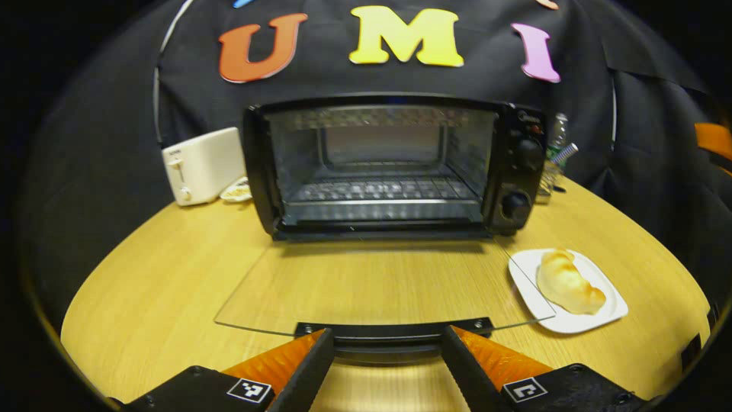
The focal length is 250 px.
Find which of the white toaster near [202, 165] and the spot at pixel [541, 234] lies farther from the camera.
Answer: The white toaster near [202, 165] is more distant.
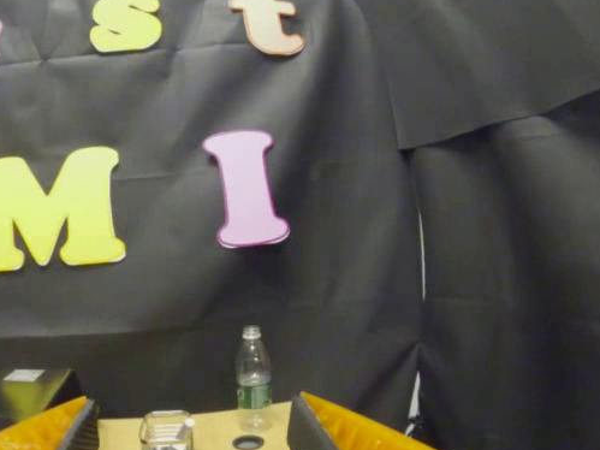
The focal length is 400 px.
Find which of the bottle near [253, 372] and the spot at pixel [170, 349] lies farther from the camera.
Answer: The spot at pixel [170, 349] is more distant.
